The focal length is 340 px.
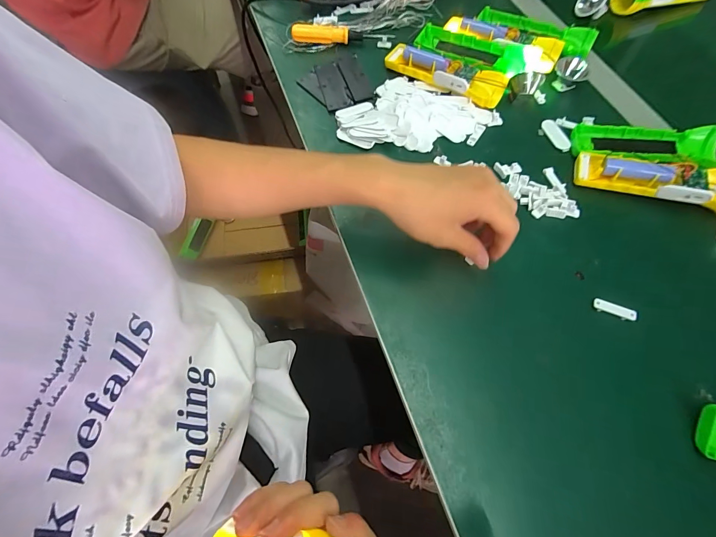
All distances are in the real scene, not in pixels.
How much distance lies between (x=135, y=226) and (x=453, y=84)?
408 millimetres

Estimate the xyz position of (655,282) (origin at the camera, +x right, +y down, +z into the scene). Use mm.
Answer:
(308, 15, 355)

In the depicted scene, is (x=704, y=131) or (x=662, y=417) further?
(x=704, y=131)

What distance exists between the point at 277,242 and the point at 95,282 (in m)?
0.788

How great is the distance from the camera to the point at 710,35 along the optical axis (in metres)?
0.702

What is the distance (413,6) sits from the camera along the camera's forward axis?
551 mm

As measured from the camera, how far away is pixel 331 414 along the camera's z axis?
511 mm

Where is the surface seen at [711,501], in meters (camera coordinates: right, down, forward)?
(0.277, 0.182, 0.268)

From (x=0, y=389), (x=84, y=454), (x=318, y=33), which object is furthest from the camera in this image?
(x=318, y=33)

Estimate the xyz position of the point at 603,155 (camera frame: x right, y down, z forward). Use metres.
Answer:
(0.281, -0.129, 0.391)

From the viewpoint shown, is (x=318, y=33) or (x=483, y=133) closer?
(x=483, y=133)

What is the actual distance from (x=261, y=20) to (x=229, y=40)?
37.5 centimetres

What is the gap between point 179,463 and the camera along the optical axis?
0.256 meters

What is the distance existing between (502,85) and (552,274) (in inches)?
10.08

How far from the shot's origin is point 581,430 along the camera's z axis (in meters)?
0.332

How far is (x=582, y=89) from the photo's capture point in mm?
463

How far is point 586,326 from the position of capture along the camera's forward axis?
1.139 feet

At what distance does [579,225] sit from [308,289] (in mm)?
655

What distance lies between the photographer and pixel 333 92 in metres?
0.468

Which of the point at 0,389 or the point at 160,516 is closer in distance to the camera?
the point at 0,389

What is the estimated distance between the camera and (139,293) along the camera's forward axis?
0.223 metres

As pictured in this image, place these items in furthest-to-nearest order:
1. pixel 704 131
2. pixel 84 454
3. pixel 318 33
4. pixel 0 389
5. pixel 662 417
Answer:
pixel 318 33, pixel 704 131, pixel 662 417, pixel 84 454, pixel 0 389

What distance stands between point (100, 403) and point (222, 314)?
13.9cm
